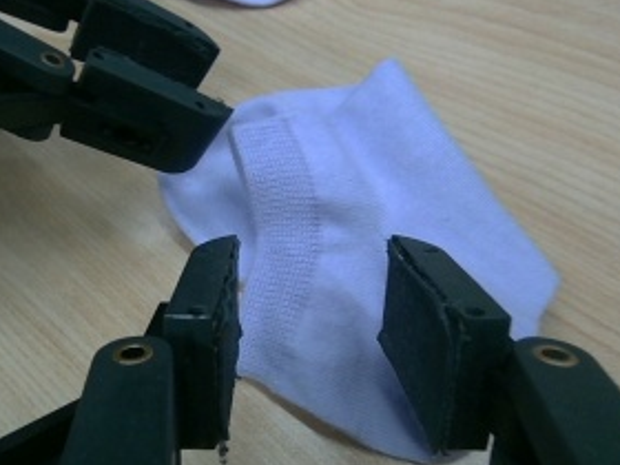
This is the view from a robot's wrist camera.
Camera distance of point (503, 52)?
Roughly 0.190 m
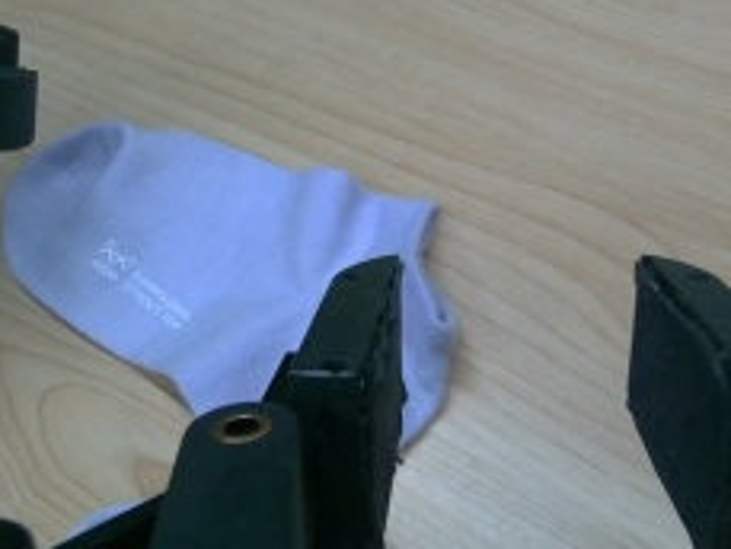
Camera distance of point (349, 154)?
Roughly 0.245 m
